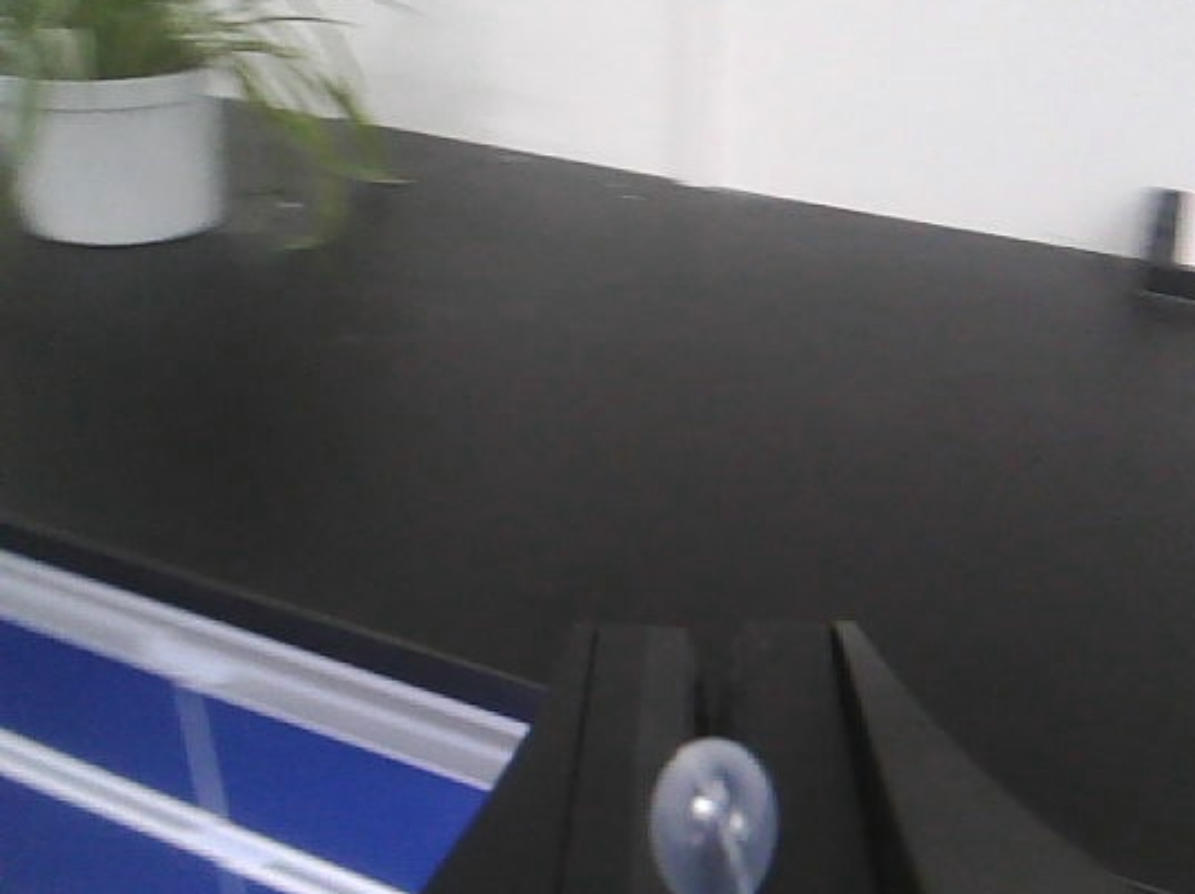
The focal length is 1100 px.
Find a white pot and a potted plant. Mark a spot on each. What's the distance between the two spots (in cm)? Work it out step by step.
White pot: at (121, 170), depth ~ 81.9 cm
Potted plant: at (130, 14), depth ~ 79.6 cm
Difference in the image plane ~ 10.9 cm
Depth difference = 81.9 - 79.6 = 2.3 cm
Distance = sqrt(difference in the image plane**2 + depth difference**2) = sqrt(10.9**2 + 2.3**2) = 11.1 cm
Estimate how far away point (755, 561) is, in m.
0.551
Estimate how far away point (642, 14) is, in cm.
106.8
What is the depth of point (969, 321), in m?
0.853
